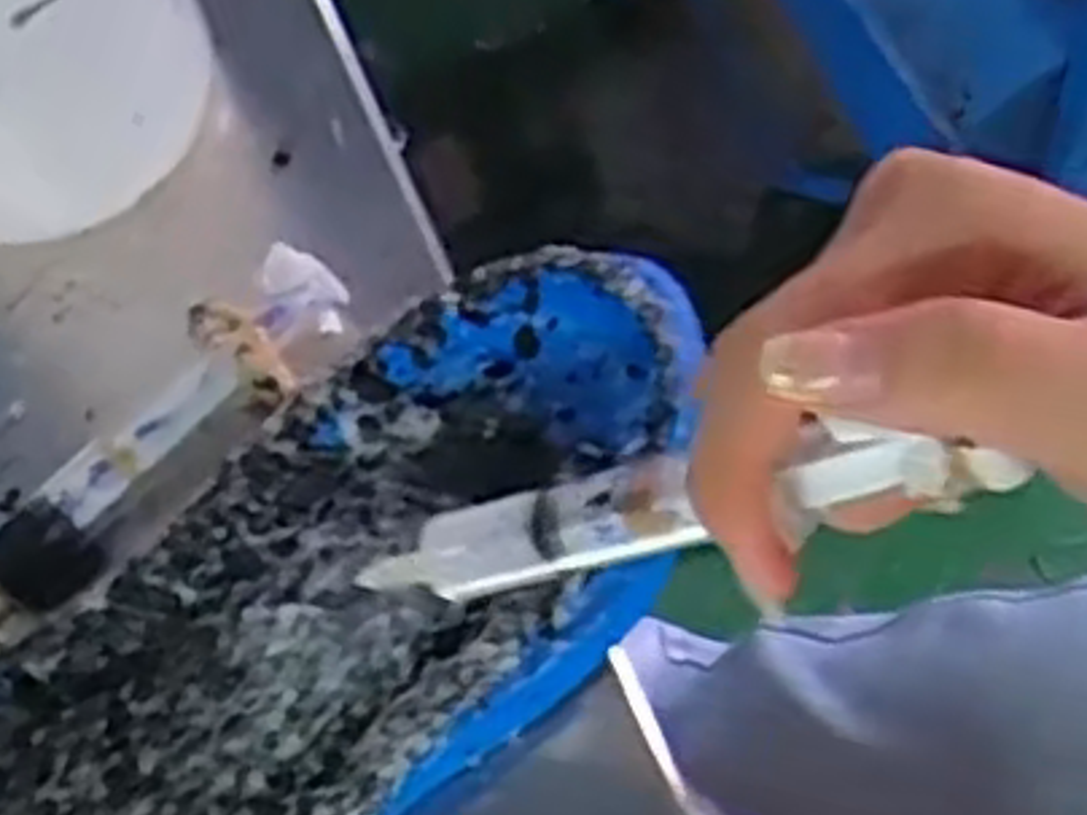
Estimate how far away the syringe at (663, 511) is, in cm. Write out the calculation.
Endpoints: (360, 577), (999, 454)
Real span ≈ 11.5 cm
Span in pixels = √((999 − 360)² + (577 − 454)²) = 651 px
Focal length ≈ 1620 px
Depth = focal length × real span / span in pixels = 1620 × 11.5 / 651 = 28.6 cm
